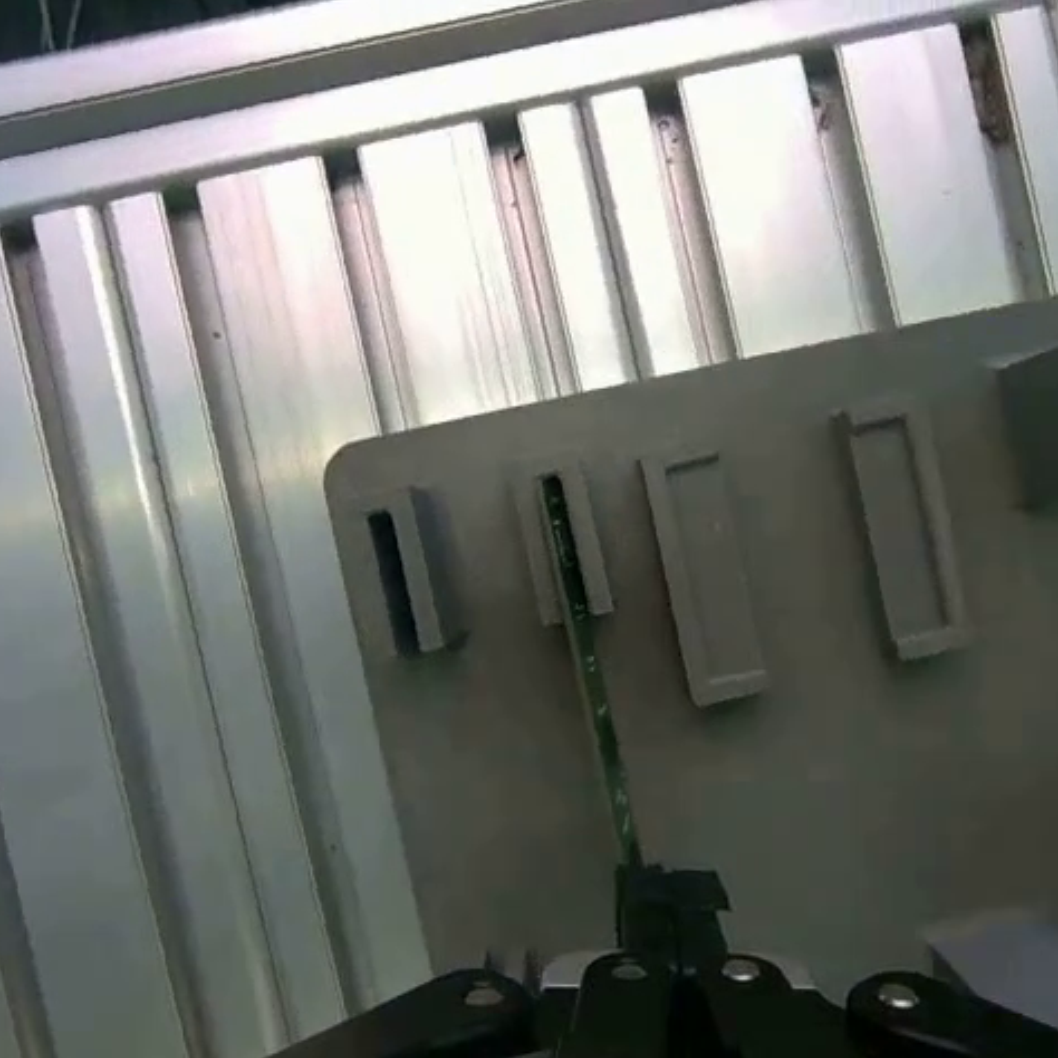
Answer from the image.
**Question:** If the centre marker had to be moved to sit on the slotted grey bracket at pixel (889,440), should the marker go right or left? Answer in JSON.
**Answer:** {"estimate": "right"}

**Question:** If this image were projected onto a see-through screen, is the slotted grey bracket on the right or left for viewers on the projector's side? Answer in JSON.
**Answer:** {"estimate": "right"}

